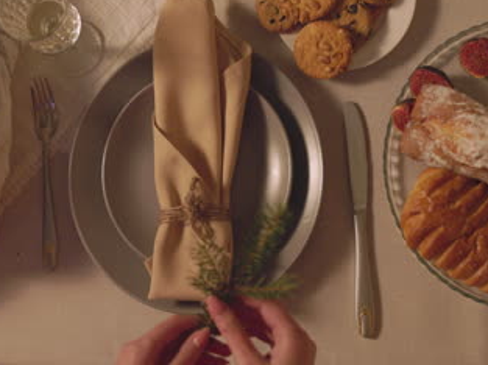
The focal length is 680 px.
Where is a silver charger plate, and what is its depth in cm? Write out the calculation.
Pixel: (131, 173)
Edge pixels: (69, 195), (318, 145)
Apparent size = √((318 − 69)² + (195 − 145)²) = 254 px
True size ≈ 26.0 cm
Distance = focal length × true size ÷ apparent size = 680 × 26.0 ÷ 254 = 69.6 cm
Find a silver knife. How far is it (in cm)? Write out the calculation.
Pixel: (359, 220)
Edge pixels: (353, 102), (368, 336)
Apparent size = √((368 − 353)² + (336 − 102)²) = 234 px
True size ≈ 23.4 cm
Distance = focal length × true size ÷ apparent size = 680 × 23.4 ÷ 234 = 68.0 cm
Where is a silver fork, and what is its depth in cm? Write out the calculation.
Pixel: (45, 138)
Edge pixels: (42, 78), (50, 269)
Apparent size = √((50 − 42)² + (269 − 78)²) = 191 px
True size ≈ 20.5 cm
Distance = focal length × true size ÷ apparent size = 680 × 20.5 ÷ 191 = 73.0 cm
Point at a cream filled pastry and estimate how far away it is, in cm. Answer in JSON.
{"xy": [470, 139], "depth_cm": 62.7}
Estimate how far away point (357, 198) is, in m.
0.681
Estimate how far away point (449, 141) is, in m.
0.636
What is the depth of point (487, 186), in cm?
64.7
